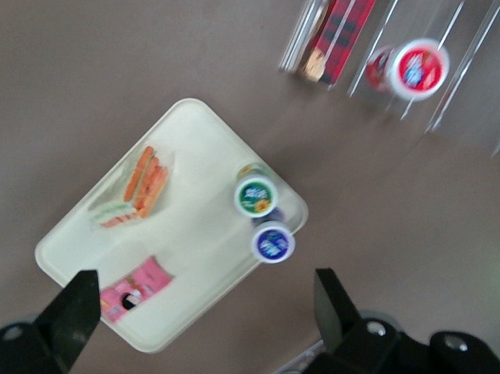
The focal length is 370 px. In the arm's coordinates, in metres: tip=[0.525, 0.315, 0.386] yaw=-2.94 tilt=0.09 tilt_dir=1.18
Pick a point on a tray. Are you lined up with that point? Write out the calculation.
Tray: at (196, 233)
Spot straight below the gripper: (241, 128)
Offset right in the picture: about -0.073 m
Offset up in the picture: about -0.166 m
Picture right, in the arm's axes = (cos(yaw), sin(yaw)) = (cos(-2.94), sin(-2.94)) = (-0.980, -0.200)
Picture up, in the arm's axes = (-sin(yaw), cos(yaw)) = (0.200, -0.980)
Move = offset right * picture right + offset up * picture up = -0.073 * (-0.980, -0.200) + (-0.166) * (0.200, -0.980) = (0.038, 0.177) m
Goal = tip + move = (0.525, 0.315) + (0.038, 0.177) = (0.563, 0.492) m
Distance to move = sqrt(0.038^2 + 0.177^2) = 0.181 m
Lined up (within 0.02 m)? 0.181 >= 0.02, so no
